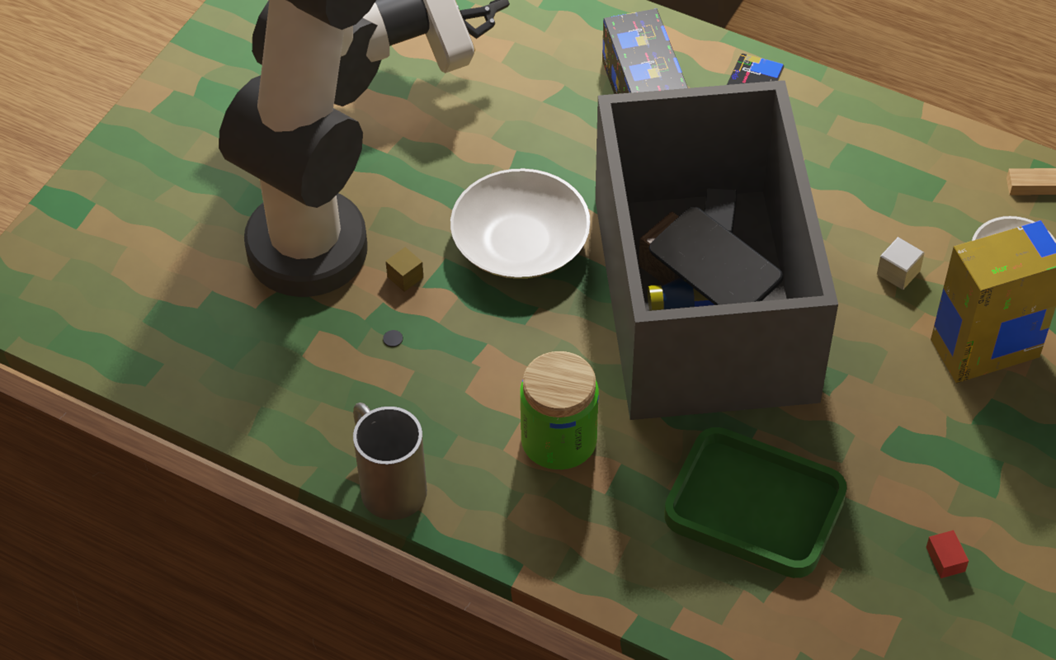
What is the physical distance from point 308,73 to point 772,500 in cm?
62.9

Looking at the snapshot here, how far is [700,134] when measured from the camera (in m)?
2.267

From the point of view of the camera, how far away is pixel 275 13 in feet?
6.713

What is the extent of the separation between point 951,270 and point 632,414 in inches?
14.02

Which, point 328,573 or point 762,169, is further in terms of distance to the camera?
point 762,169

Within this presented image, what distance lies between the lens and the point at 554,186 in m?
2.334

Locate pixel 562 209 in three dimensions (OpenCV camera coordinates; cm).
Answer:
(3.8, -13.3, 233.0)

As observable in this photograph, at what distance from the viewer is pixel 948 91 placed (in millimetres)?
3541

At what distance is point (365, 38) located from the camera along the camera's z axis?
7.592 ft

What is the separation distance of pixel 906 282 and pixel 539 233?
402mm

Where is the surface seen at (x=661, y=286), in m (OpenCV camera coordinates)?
(0.142, -0.046, 2.234)

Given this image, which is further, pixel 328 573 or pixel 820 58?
pixel 820 58

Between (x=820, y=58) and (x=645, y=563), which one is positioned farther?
(x=820, y=58)

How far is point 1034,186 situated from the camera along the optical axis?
2.342 meters

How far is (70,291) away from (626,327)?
618 millimetres

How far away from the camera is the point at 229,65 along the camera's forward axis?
2.483 metres

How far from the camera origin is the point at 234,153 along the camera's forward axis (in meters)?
2.152
